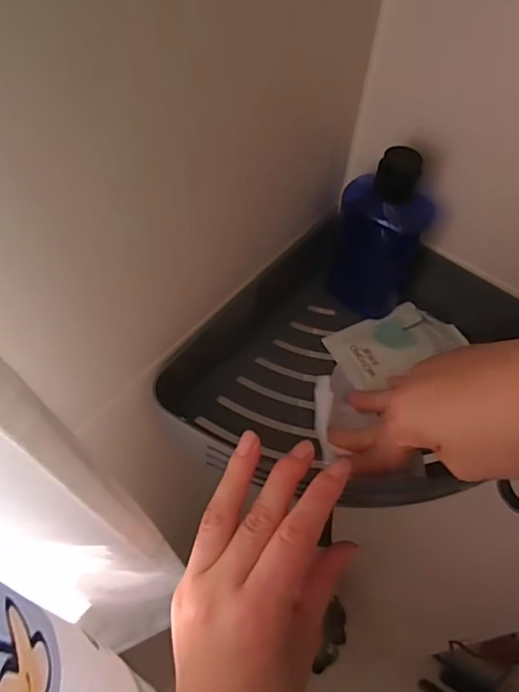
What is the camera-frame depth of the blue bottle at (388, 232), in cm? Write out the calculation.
Edge pixels: (415, 149), (348, 308)
Actual size across the line of sight ≈ 12.3 cm
Size in the image = √((415 - 348)² + (308 - 149)²) = 173 px
Focal length ≈ 520 px
Depth = focal length · actual size / size in the image = 520 · 12.3 / 173 = 37.0 cm
